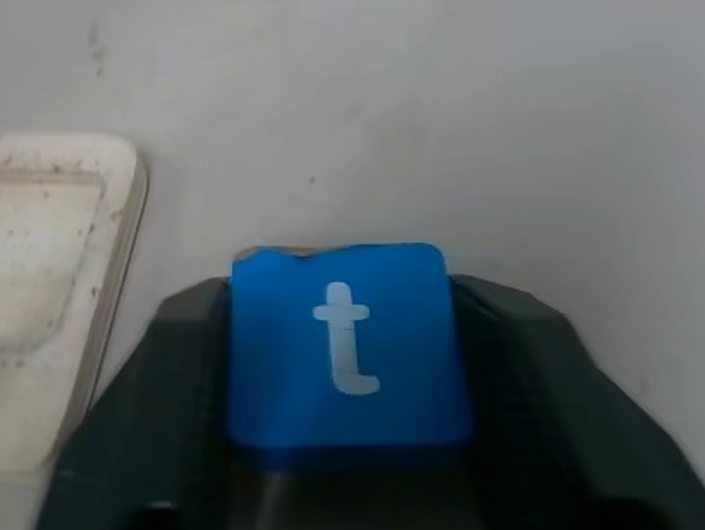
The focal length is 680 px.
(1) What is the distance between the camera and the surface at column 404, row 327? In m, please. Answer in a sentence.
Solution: Along the camera's viewing axis, the surface at column 404, row 327 is 0.09 m out.
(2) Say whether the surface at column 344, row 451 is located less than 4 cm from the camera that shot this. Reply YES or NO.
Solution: NO.
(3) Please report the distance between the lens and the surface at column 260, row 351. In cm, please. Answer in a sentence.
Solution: The range from the camera to the surface at column 260, row 351 is 9 cm.
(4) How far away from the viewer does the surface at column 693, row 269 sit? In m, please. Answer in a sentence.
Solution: Measured from the camera, the surface at column 693, row 269 is 0.11 m away.
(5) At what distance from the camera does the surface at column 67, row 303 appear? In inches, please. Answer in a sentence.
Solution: The estimated depth of the surface at column 67, row 303 from the camera is 4 in.
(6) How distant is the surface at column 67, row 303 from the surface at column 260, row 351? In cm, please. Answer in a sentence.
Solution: The surface at column 260, row 351 and the surface at column 67, row 303 are 3 cm apart.
